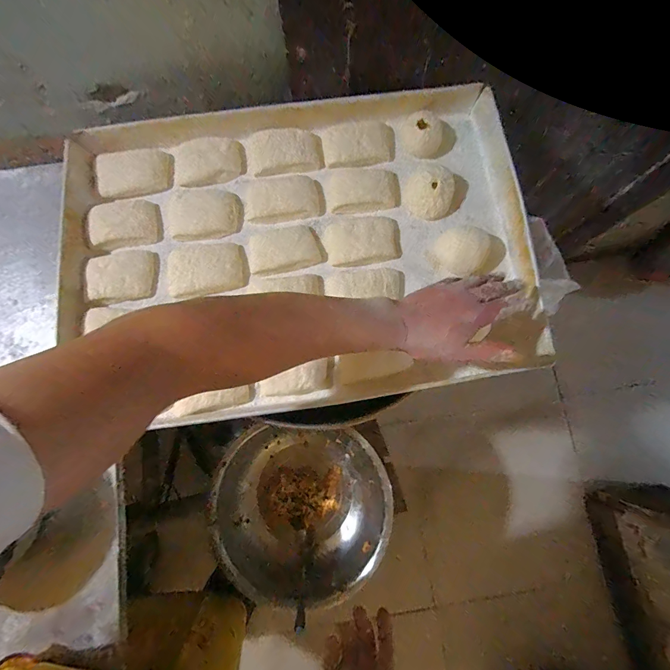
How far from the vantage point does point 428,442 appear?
4.208ft

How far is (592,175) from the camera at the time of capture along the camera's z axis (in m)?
0.771

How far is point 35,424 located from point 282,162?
1.470 ft

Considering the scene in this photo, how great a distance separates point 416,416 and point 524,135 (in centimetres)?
91.2

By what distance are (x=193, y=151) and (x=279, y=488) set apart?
0.696 metres

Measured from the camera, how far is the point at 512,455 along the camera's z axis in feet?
4.468

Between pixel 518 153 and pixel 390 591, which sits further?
pixel 390 591

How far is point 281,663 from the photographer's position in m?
1.233

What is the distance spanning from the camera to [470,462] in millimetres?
1292

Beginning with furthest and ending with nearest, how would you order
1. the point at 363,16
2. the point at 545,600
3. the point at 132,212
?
the point at 545,600 > the point at 132,212 > the point at 363,16

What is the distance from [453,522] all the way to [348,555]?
0.672 m

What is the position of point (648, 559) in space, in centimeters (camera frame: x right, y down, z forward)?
(93.6, 66.9, 101.6)

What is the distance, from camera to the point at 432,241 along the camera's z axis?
0.496 m

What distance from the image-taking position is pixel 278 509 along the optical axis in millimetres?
780

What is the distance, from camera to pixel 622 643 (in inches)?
41.24

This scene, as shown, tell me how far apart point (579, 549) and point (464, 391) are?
2.206 feet

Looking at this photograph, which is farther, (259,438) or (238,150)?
(259,438)

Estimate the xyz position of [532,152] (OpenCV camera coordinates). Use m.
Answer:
(0.462, -0.428, 0.798)

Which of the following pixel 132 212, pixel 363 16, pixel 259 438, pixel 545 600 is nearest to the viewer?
pixel 363 16

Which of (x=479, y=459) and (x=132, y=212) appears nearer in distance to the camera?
(x=132, y=212)

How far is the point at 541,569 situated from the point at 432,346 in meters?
1.375

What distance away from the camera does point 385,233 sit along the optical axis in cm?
48.2

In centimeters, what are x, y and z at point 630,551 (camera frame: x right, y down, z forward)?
(92.8, 67.9, 106.9)
